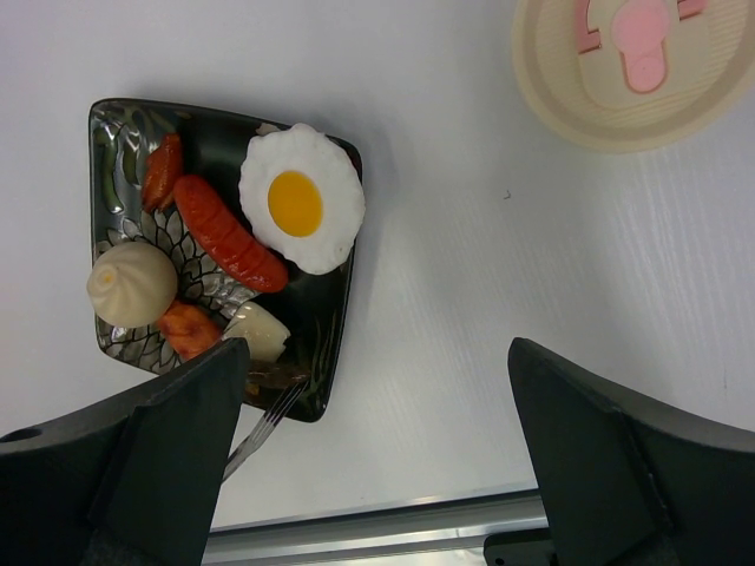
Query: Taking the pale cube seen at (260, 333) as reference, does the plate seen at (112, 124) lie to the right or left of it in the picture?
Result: Left.
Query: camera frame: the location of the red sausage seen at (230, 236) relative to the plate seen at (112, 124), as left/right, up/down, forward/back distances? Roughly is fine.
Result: 8 cm right, 7 cm down, 1 cm back.
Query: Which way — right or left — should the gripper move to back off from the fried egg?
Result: Right.
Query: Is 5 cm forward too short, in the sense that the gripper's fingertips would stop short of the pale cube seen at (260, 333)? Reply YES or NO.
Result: YES.
